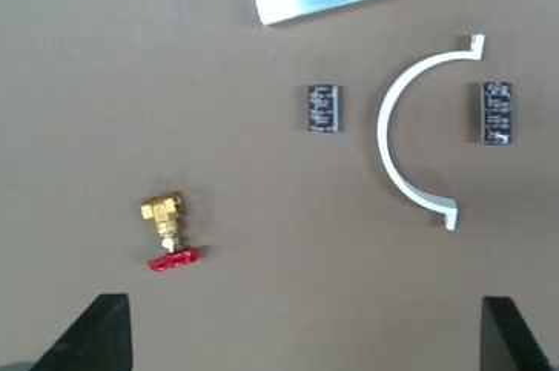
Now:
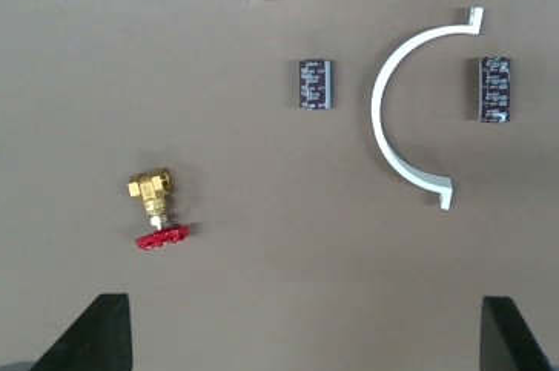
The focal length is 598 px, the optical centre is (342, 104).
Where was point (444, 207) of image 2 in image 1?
[449, 228]
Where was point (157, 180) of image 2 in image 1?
[169, 202]
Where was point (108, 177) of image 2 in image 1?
[121, 199]
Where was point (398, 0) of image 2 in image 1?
[403, 28]
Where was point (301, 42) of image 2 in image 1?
[310, 68]
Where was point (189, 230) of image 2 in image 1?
[200, 252]
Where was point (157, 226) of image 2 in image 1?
[169, 248]
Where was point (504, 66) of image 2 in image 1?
[505, 90]
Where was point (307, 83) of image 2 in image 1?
[317, 107]
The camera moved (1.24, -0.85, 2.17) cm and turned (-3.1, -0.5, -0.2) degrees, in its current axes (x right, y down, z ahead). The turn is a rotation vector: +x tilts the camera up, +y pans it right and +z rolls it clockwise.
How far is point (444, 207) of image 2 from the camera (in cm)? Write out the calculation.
In image 1: (449, 228)
Lens distortion: small
Without the rotation = (449, 228) rotated by (3.1, 0.5, 0.2) degrees = (453, 195)
Disparity in y = 195 - 207 = -12 px
Pixels from centre = 195 - 104 = 91 px
Depth = (focal length * move down - pixels from centre * move ahead) / disparity = (598 * (-0.85) - 91 * 2.17) / (-12) = (-508.3 - 197.47) / (-12) = -705.77 / (-12) = 58.8 cm
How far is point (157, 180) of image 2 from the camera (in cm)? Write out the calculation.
In image 1: (169, 202)
Lens distortion: small
Without the rotation = (169, 202) rotated by (3.1, 0.5, 0.2) degrees = (176, 168)
Disparity in x = 176 - 157 = 19 px
Pixels from centre = 176 - 342 = -166 px
Depth = (focal length * move right - pixels from centre * move ahead) / disparity = (598 * 1.24 - (-166) * 2.17) / 19 = (741.52 - (-360.22)) / 19 = 1101.74 / 19 = 58.0 cm
